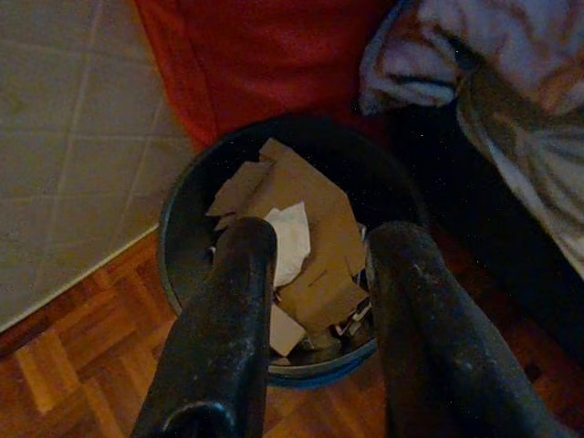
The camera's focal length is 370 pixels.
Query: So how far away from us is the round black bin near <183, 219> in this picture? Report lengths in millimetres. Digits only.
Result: 439
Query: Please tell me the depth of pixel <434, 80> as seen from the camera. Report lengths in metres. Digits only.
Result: 0.450
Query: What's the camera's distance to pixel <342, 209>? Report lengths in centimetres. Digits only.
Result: 48.8
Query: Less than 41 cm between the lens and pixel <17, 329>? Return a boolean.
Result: False
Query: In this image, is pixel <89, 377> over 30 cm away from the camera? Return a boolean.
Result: True
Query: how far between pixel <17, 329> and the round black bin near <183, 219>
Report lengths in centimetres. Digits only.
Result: 48.9
